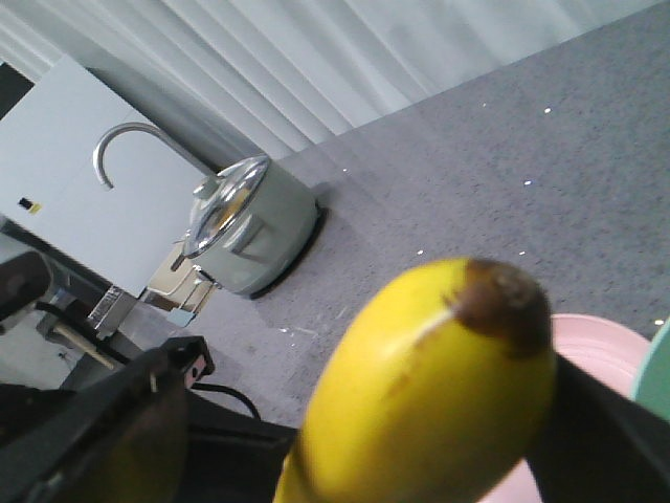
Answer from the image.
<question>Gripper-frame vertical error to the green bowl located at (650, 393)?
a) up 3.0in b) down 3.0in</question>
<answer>b</answer>
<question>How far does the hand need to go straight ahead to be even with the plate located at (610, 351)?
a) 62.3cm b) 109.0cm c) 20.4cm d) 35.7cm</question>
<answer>c</answer>
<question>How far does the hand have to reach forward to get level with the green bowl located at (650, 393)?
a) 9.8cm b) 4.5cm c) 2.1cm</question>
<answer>a</answer>
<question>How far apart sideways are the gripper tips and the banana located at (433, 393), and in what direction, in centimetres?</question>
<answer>right 1.3cm</answer>
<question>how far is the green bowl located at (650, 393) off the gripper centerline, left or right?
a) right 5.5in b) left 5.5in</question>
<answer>a</answer>
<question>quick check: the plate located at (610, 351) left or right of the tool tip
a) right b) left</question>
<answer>a</answer>
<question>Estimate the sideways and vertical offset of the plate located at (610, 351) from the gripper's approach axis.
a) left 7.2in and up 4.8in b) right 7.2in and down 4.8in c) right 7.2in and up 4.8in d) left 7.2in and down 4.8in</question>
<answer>b</answer>
